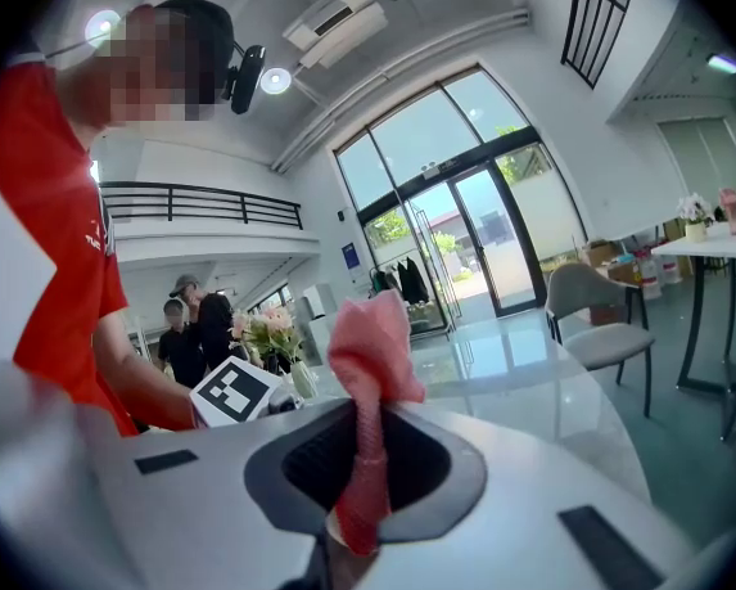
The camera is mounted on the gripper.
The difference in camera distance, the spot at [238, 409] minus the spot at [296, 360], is -0.40 metres.
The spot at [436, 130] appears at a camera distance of 2.77 metres.
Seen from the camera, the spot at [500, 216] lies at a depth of 2.53 metres.
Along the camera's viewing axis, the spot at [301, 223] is 4.12 metres out.
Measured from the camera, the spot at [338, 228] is 3.73 metres away.
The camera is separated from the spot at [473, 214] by 2.73 metres.
